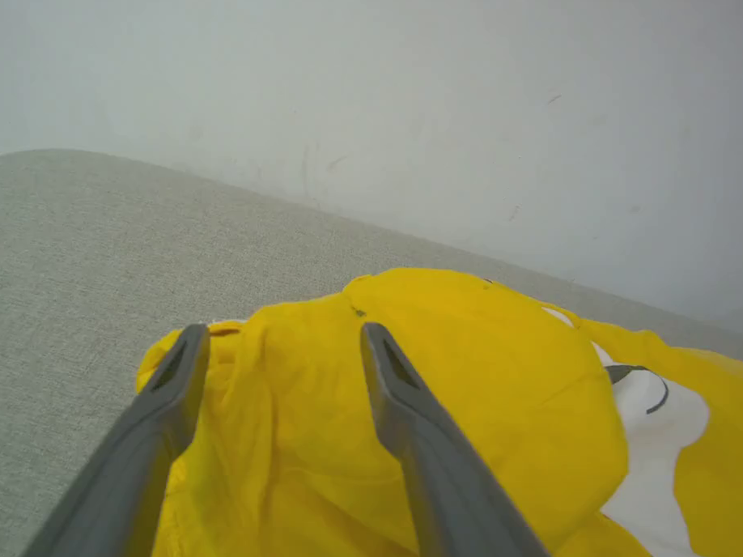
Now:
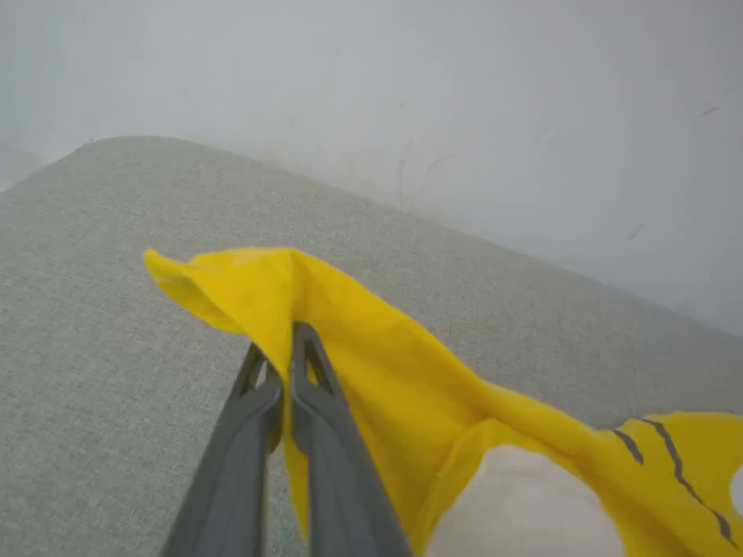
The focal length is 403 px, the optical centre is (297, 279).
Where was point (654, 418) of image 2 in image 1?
hidden
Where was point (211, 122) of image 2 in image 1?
[123, 136]
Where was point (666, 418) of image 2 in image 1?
hidden
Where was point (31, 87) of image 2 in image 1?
out of view
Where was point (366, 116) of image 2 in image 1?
[265, 120]
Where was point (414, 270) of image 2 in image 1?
[297, 243]
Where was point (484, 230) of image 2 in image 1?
[386, 220]
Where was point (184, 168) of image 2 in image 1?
[83, 170]
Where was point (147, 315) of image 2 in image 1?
[27, 288]
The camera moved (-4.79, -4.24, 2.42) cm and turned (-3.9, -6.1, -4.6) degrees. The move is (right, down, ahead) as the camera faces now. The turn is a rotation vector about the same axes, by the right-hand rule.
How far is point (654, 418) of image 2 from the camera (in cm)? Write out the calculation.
Same point in image 1: hidden, so can't triangulate
Depth ≈ 21.1 cm
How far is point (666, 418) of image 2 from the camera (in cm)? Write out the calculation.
Same point in image 1: hidden, so can't triangulate
Depth ≈ 21.1 cm
